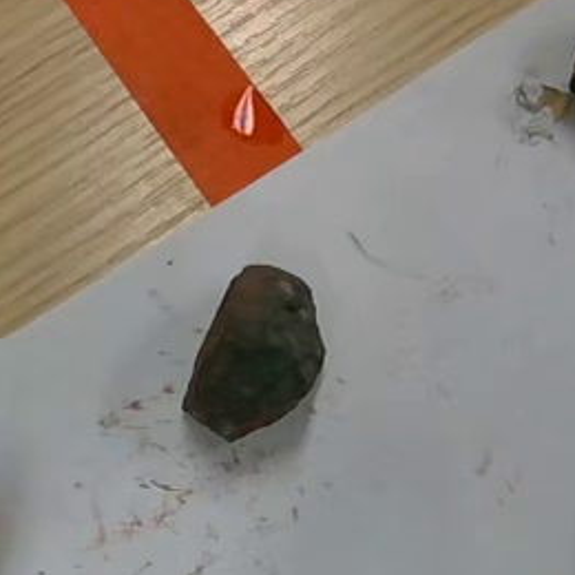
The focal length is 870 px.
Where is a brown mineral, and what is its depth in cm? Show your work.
Position in the image: (262, 352)
Edge pixels: (221, 436), (299, 280)
Apparent span = √((299 - 221)² + (436 - 280)²) = 174 px
Physical span ≈ 2.8 cm
Depth = focal length · physical span / apparent span = 870 · 2.8 / 174 = 14.0 cm
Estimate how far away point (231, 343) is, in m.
0.128
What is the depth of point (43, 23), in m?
0.166
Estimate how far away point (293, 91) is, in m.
0.161
